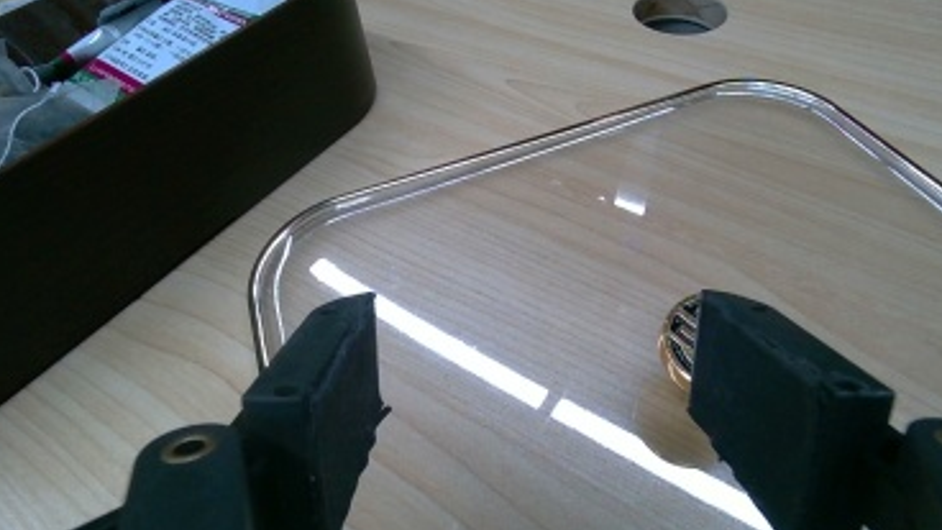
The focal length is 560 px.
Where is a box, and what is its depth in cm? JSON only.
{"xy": [72, 229], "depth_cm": 17.6}
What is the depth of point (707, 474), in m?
0.155
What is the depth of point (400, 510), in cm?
15.4
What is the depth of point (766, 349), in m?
0.079
